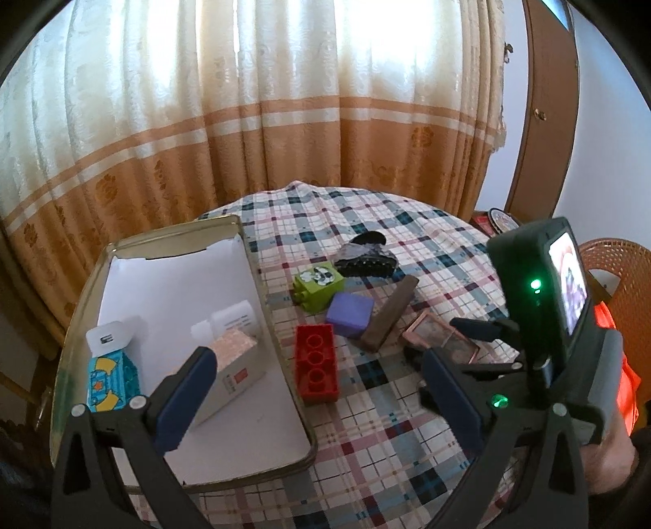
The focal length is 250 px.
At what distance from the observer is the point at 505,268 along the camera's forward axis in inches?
3.54

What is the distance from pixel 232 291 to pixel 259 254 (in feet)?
0.269

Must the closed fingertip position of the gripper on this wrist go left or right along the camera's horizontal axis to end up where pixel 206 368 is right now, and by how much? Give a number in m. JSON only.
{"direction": "left", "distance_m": 0.047}

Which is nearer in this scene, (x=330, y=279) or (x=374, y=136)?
(x=330, y=279)

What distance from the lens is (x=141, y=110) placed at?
13.90 inches

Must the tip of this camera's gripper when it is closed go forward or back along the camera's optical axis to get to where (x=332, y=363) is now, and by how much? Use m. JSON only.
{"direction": "forward", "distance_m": 0.054}

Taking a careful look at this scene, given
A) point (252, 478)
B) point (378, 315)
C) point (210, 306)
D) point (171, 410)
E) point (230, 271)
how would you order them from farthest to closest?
point (230, 271) > point (210, 306) > point (378, 315) > point (252, 478) > point (171, 410)

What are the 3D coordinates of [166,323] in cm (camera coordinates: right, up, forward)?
(-15.3, -4.5, 21.5)

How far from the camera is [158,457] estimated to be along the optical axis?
0.137 feet

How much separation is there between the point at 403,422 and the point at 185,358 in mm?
188

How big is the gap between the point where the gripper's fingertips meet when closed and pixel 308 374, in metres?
0.057

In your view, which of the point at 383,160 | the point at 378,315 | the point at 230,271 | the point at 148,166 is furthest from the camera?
the point at 383,160

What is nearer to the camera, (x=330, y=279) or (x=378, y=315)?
(x=378, y=315)

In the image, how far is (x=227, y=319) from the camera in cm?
18.5

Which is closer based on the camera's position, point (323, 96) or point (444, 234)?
point (444, 234)

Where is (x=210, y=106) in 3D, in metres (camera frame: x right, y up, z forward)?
(-0.248, 0.396, 0.432)

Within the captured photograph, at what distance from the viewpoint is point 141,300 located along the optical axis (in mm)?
231

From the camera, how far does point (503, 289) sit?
9.4 cm

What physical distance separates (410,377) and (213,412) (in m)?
0.160

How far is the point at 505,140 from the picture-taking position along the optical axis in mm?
760

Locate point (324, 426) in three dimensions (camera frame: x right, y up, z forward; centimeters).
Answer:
(0.4, -11.0, 16.2)

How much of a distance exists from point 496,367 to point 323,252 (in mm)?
247

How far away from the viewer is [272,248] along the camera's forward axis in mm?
328

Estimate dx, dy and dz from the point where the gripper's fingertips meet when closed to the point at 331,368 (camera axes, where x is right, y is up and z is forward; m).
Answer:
(0.011, -0.034, 0.051)

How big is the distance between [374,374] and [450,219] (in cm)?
31.2

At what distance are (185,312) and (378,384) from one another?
0.646 feet

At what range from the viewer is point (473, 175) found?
0.702m
